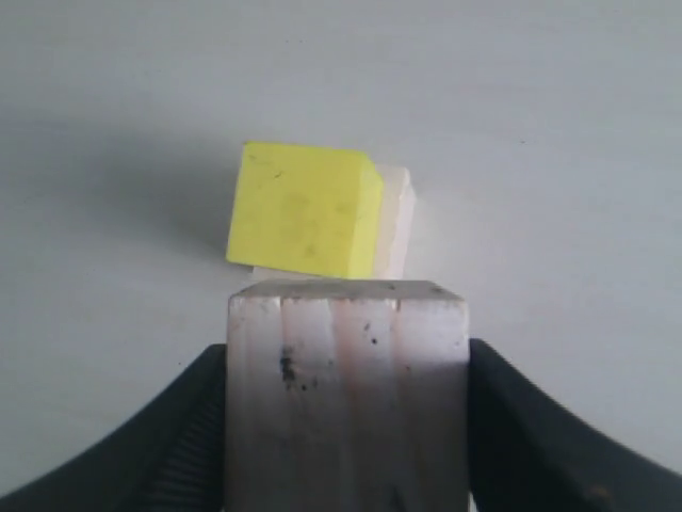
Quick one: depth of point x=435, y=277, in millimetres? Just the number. 364
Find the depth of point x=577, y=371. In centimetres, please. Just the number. 33.7
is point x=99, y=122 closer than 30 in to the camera Yes.
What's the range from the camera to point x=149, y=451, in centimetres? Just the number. 7.2
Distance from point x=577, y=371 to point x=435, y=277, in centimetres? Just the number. 10.6
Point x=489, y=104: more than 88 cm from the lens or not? No.
